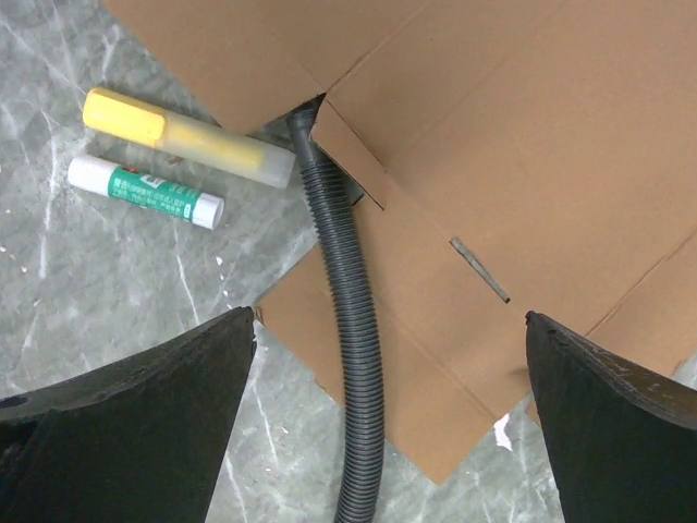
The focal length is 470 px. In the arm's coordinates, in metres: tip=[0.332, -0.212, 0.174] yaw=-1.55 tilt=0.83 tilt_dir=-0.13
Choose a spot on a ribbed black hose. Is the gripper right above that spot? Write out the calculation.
Ribbed black hose: pixel (322, 177)
Where the gripper would land: (359, 277)
Error right in the image ≈ -0.022 m
Error up in the image ≈ 0.058 m
Image right, in the arm's axes = (cos(yaw), sin(yaw)) = (cos(-1.55), sin(-1.55)) = (0.021, -1.000)
Image up, in the arm's axes = (-sin(yaw), cos(yaw)) = (1.000, 0.021)
Move = error right * image right + error up * image up = -0.022 * (0.021, -1.000) + 0.058 * (1.000, 0.021) = (0.058, 0.023) m
Target = tip + move = (0.332, -0.212) + (0.058, 0.023) = (0.390, -0.189) m
Distance to move = sqrt(0.058^2 + 0.023^2) = 0.062 m
Lined up (within 0.02 m)? 0.062 >= 0.02, so no
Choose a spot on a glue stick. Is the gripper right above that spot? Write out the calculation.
Glue stick: pixel (98, 177)
Where the gripper would land: (359, 277)
Error right in the image ≈ -0.145 m
Error up in the image ≈ 0.055 m
Image right, in the arm's axes = (cos(yaw), sin(yaw)) = (cos(-1.55), sin(-1.55)) = (0.021, -1.000)
Image up, in the arm's axes = (-sin(yaw), cos(yaw)) = (1.000, 0.021)
Move = error right * image right + error up * image up = -0.145 * (0.021, -1.000) + 0.055 * (1.000, 0.021) = (0.052, 0.146) m
Target = tip + move = (0.332, -0.212) + (0.052, 0.146) = (0.384, -0.066) m
Distance to move = sqrt(0.052^2 + 0.146^2) = 0.155 m
Lined up (within 0.02 m)? 0.155 >= 0.02, so no
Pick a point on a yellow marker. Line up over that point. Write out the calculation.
Yellow marker: pixel (118, 114)
Where the gripper would land: (359, 277)
Error right in the image ≈ -0.133 m
Error up in the image ≈ 0.090 m
Image right, in the arm's axes = (cos(yaw), sin(yaw)) = (cos(-1.55), sin(-1.55)) = (0.021, -1.000)
Image up, in the arm's axes = (-sin(yaw), cos(yaw)) = (1.000, 0.021)
Move = error right * image right + error up * image up = -0.133 * (0.021, -1.000) + 0.090 * (1.000, 0.021) = (0.087, 0.135) m
Target = tip + move = (0.332, -0.212) + (0.087, 0.135) = (0.419, -0.077) m
Distance to move = sqrt(0.087^2 + 0.135^2) = 0.161 m
Lined up to begin with (within 0.02 m)? 0.161 >= 0.02, so no
